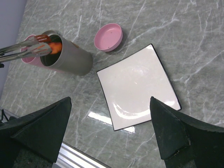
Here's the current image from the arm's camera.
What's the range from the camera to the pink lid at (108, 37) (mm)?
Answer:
519 mm.
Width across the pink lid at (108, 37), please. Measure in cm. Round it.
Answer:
11 cm.
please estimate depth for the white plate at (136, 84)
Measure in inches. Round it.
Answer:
17 in.
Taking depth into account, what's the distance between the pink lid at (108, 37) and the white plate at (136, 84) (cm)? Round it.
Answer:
22 cm.
